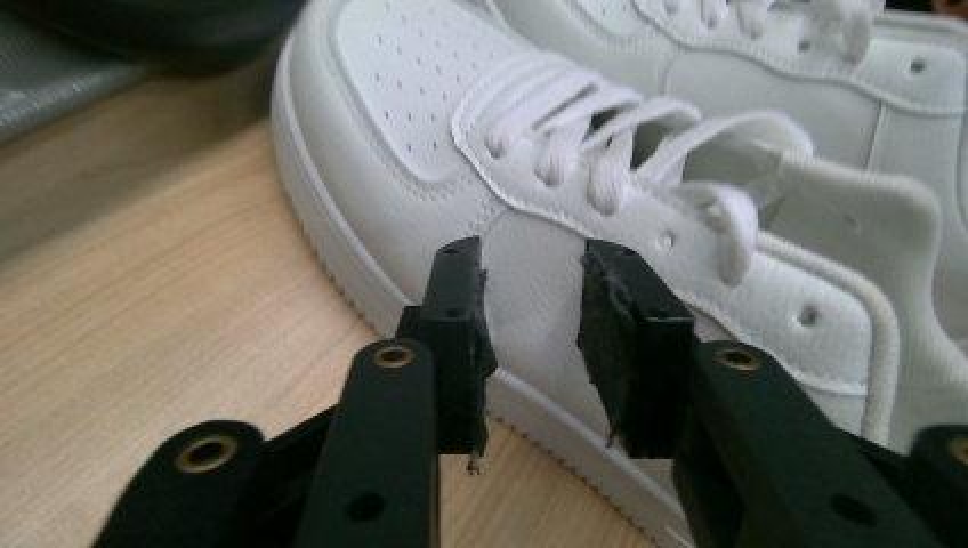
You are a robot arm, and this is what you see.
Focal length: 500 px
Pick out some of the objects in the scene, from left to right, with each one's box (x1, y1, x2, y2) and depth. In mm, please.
- gray mesh object: [0, 9, 148, 142]; 162 mm
- white sneaker: [274, 0, 968, 546]; 142 mm

